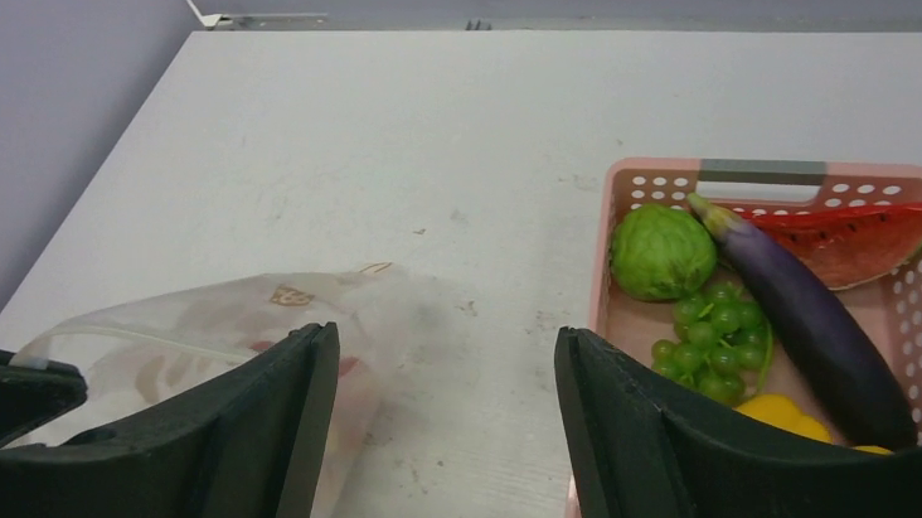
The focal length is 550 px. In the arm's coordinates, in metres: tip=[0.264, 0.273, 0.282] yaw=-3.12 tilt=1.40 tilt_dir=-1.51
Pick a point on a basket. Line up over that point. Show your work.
Basket: at (913, 306)
Spot straight below the gripper: (545, 487)
Gap right in the image ≈ 0.251 m
Gap up in the image ≈ 0.096 m
Image right, in the arm's axes = (cos(yaw), sin(yaw)) = (cos(-3.12), sin(-3.12)) = (-1.000, -0.022)
Image up, in the arm's axes = (-sin(yaw), cos(yaw)) = (0.022, -1.000)
Move = gap right × image right + gap up × image up = 0.251 × (-1.000, -0.022) + 0.096 × (0.022, -1.000) = (-0.249, -0.102) m
Target = tip + move = (0.264, 0.273) + (-0.249, -0.102) = (0.015, 0.171) m
Distance to move = √((-0.249)² + (-0.102)²) = 0.269 m
Already lined up (within 0.02 m)? 0.269 ≥ 0.02, so no
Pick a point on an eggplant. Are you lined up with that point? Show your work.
Eggplant: at (828, 347)
Spot straight below the gripper: (545, 487)
Gap right in the image ≈ 0.185 m
Gap up in the image ≈ 0.067 m
Image right, in the arm's axes = (cos(yaw), sin(yaw)) = (cos(-3.12), sin(-3.12)) = (-1.000, -0.022)
Image up, in the arm's axes = (-sin(yaw), cos(yaw)) = (0.022, -1.000)
Move = gap right × image right + gap up × image up = 0.185 × (-1.000, -0.022) + 0.067 × (0.022, -1.000) = (-0.184, -0.071) m
Target = tip + move = (0.264, 0.273) + (-0.184, -0.071) = (0.080, 0.202) m
Distance to move = √((-0.184)² + (-0.071)²) = 0.197 m
Lined up (within 0.02 m)? 0.197 ≥ 0.02, so no
